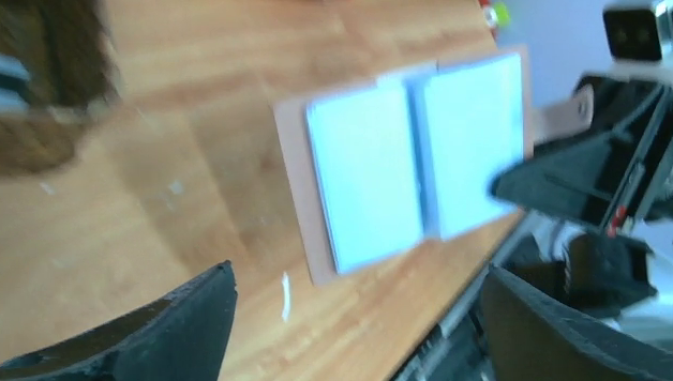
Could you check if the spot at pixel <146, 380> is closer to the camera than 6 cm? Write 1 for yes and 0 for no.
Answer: 0
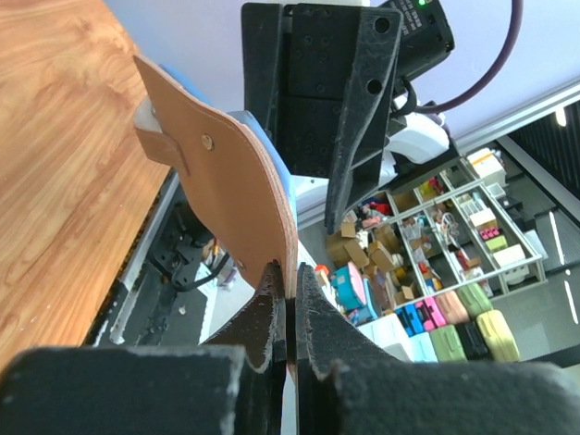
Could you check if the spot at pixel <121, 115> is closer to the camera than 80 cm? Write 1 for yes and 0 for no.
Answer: 1
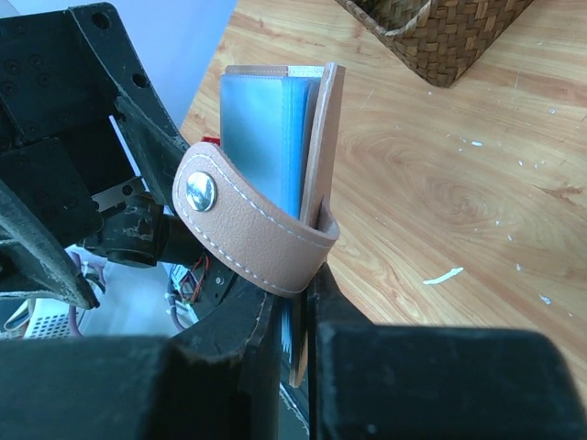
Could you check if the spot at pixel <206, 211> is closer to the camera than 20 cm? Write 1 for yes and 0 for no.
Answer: 1
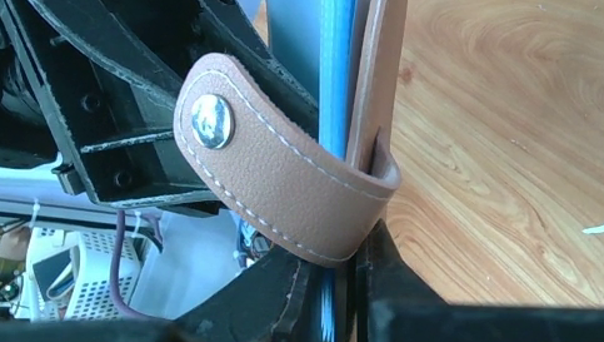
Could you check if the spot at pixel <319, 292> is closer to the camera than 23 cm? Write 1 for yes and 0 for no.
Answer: 1
